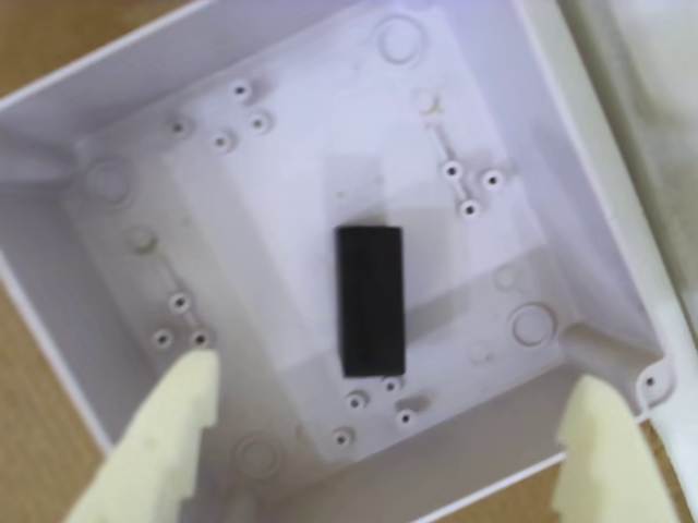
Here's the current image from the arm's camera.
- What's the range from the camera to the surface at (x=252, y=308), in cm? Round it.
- Roughly 21 centimeters.
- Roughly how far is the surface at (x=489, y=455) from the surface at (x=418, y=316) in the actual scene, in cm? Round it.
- Close to 3 centimeters.
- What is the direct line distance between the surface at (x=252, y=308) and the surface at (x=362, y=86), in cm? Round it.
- Best guess: 5 centimeters.
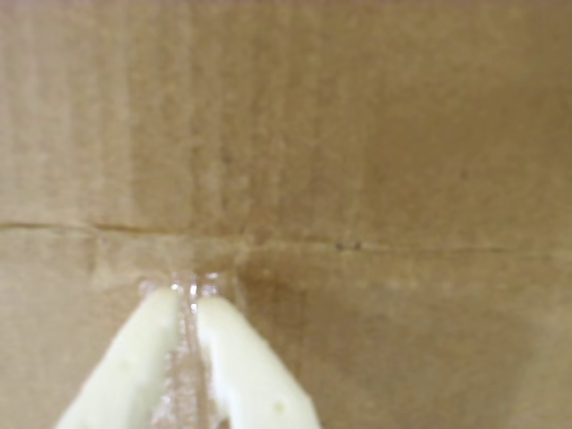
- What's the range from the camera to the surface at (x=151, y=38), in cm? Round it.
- Roughly 8 centimeters.
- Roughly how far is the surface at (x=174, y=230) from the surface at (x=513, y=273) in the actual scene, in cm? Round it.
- Close to 4 centimeters.
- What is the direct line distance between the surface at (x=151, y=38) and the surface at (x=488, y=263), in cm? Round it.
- Best guess: 4 centimeters.
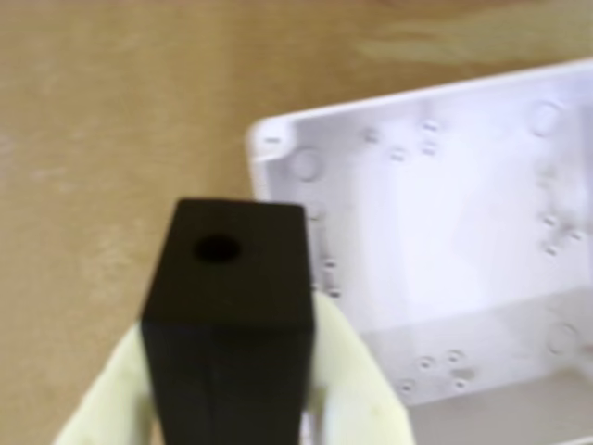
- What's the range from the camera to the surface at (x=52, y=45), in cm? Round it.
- Roughly 21 centimeters.
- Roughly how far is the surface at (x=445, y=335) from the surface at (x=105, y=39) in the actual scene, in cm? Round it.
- Close to 13 centimeters.
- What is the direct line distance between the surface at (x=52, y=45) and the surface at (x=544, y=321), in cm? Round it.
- Best guess: 16 centimeters.
